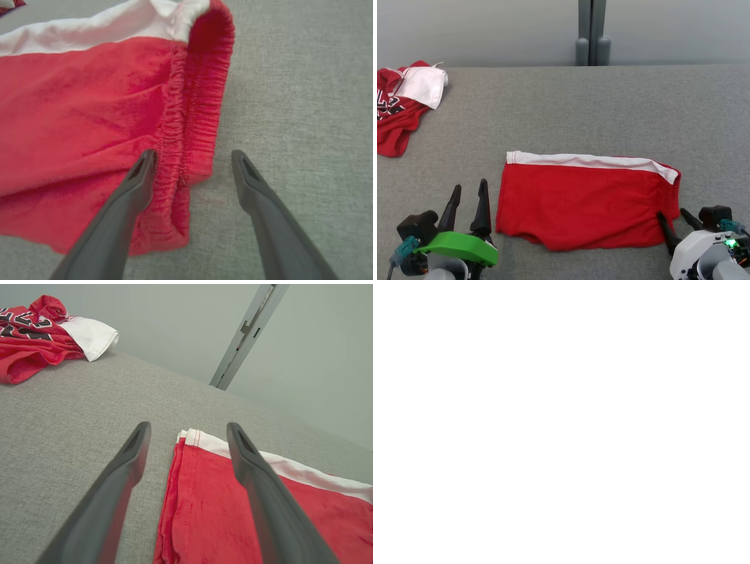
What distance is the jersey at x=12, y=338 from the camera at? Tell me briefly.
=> Somewhere near 25.2 centimeters.
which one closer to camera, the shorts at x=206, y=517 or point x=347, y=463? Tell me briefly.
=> Closer: the shorts at x=206, y=517
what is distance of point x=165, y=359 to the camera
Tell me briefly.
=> About 69.6 centimeters.
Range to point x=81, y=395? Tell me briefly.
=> Roughly 24.8 centimeters from the viewpoint.
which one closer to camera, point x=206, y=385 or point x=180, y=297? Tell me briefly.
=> The nearer one is point x=206, y=385.
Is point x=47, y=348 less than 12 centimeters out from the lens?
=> no
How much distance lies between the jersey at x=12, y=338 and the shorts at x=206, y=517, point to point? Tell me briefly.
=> Looks like 34.8 centimeters.
